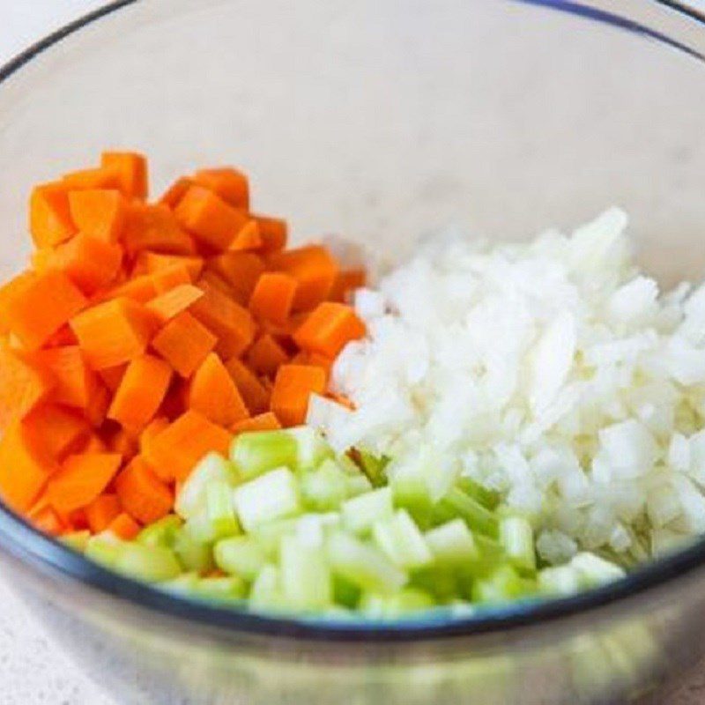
Length of the straight line joining the pale green celery piece at (x=363, y=564) and the diced carrot at (x=185, y=445)? In inches, please.
Answer:
2.5
distance from camera to the pale green celery piece at (x=363, y=564)? In inches, please.
Answer:
14.7
Depth-wise, which is further back, point (x=607, y=82) or the diced carrot at (x=185, y=445)?
Answer:
point (x=607, y=82)
Less than 10 inches from the camera: is that where point (x=338, y=316) is? Write 1 for yes and 0 for no.
Answer:
0
Work out how far point (x=385, y=342) is from the camera's viewpoint. In inches, please.
Answer:
17.9
Where along the depth axis is point (x=608, y=70), counting from the camera? In inches, please.
Answer:
19.4
